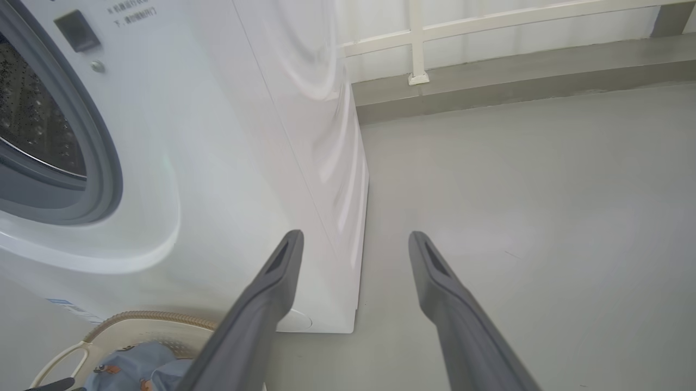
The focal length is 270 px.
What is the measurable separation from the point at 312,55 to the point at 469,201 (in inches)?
17.94

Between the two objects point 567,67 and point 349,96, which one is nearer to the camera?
point 349,96

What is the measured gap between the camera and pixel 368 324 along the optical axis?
45.8 cm

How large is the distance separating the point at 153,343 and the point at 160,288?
0.415 ft

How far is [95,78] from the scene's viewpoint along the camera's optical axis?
7.38 inches

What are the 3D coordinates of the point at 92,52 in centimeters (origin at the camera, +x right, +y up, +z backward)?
(-17.4, 11.3, -17.4)

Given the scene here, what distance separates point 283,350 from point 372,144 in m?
0.668

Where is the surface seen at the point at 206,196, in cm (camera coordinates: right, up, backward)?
(-12.3, 1.8, -23.4)

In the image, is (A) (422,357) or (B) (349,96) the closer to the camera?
(A) (422,357)

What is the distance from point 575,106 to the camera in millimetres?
778

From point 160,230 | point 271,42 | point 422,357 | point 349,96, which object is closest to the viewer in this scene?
point 271,42

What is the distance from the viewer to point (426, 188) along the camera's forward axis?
67.7 cm

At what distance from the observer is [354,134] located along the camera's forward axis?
0.591m

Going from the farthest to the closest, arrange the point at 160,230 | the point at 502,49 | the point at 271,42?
the point at 502,49, the point at 160,230, the point at 271,42

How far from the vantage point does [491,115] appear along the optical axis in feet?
2.786

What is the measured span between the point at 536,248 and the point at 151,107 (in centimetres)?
58.9

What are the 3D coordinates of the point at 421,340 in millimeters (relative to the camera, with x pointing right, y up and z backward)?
(119, -196, -420)

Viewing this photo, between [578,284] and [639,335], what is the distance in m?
0.098

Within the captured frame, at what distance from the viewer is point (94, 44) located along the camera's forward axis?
0.169 metres

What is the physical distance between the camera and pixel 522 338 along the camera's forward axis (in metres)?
0.388

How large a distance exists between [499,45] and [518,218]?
0.816 m

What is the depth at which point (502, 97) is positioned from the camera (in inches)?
34.02

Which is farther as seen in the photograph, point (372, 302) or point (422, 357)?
point (372, 302)
